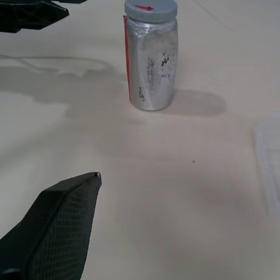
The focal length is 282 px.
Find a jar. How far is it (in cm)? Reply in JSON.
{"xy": [150, 56], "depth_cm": 26.6}
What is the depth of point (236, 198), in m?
0.237
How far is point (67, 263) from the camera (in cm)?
7.2
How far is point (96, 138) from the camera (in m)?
0.280
